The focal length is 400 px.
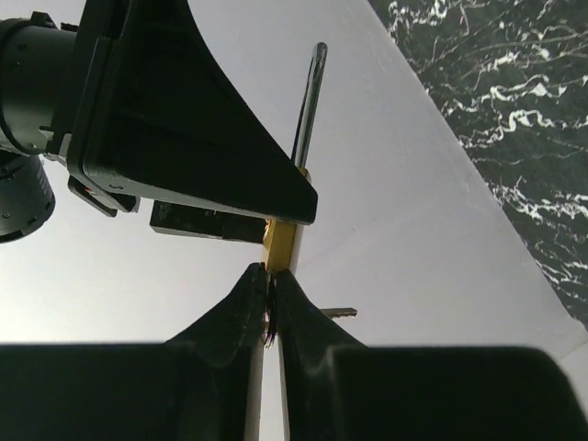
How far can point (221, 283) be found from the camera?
71.1 centimetres

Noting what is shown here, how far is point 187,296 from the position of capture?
71.2 centimetres

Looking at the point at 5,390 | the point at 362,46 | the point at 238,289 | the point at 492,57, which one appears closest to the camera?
the point at 5,390

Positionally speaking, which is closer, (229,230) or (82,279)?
(229,230)

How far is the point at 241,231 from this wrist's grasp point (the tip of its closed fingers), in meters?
0.062

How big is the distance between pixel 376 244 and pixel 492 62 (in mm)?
344

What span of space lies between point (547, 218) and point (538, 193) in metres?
0.047

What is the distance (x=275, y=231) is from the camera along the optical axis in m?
0.152

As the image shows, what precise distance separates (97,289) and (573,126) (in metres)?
0.744

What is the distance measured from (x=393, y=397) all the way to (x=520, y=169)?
628 millimetres

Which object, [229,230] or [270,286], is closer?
[270,286]

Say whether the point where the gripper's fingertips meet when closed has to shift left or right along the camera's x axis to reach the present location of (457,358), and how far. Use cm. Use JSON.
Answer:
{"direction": "right", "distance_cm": 2.2}

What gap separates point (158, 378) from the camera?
31 mm

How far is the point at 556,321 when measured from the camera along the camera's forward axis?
739 mm

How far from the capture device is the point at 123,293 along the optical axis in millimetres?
709

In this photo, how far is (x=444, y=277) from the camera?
726mm

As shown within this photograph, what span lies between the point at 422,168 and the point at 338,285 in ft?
0.829

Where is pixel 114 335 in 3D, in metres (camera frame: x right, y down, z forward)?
(-0.334, 0.214, 0.718)

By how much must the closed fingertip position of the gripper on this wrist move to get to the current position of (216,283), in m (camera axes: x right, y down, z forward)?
(-0.131, 0.094, 0.561)

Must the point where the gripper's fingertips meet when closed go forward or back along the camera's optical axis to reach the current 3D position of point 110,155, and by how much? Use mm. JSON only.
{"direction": "back", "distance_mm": 21}

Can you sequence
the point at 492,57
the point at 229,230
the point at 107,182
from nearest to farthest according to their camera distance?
the point at 107,182
the point at 229,230
the point at 492,57

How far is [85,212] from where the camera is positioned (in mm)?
689

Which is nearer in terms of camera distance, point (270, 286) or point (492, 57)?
point (270, 286)

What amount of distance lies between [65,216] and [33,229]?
0.518 meters

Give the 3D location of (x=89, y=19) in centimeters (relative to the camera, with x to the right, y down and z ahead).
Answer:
(-7.8, -7.7, 14.8)

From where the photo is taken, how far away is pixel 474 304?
733 mm

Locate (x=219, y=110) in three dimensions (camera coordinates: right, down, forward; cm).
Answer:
(-2.8, -4.1, 14.8)
